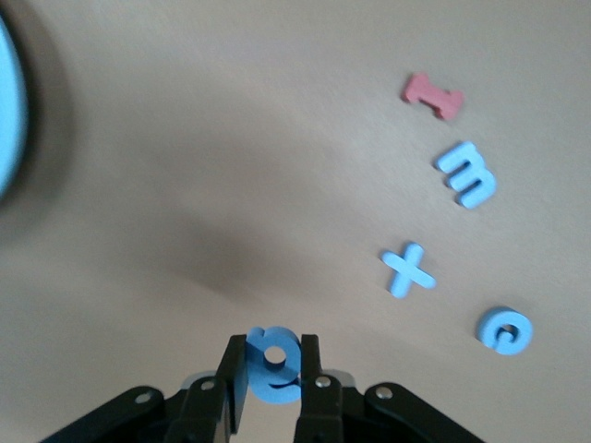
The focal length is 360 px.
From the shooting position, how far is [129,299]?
0.817ft

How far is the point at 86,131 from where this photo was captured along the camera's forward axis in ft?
0.74

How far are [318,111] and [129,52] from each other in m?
0.12

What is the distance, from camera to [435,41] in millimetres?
208

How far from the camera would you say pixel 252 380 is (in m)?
0.15

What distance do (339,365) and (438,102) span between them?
0.612ft

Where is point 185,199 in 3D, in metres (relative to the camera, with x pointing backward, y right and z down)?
(-0.233, -0.073, -0.015)

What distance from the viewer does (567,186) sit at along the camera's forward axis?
8.78 inches

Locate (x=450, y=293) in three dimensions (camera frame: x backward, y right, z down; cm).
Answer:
(-24.0, 10.3, 4.7)

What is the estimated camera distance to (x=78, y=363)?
10.29 inches

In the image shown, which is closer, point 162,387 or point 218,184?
point 218,184

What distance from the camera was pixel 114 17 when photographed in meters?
0.21

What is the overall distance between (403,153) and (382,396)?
0.15 meters

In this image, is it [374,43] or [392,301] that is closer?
[374,43]

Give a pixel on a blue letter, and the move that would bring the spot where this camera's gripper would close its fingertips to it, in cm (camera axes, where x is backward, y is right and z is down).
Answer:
(273, 365), offset (1.2, 0.1, 0.1)

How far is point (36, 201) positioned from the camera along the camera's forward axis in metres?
0.24

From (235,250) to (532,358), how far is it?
22.0 cm

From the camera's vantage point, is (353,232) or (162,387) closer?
(353,232)
